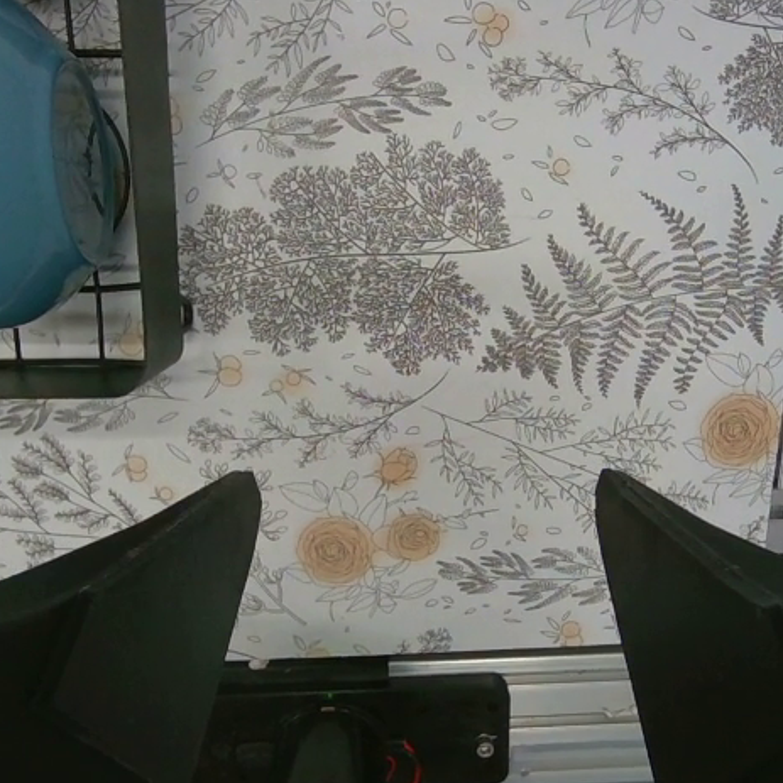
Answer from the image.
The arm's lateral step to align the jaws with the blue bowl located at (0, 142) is 12.5 cm to the left.
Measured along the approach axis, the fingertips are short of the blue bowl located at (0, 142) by 9.9 cm.
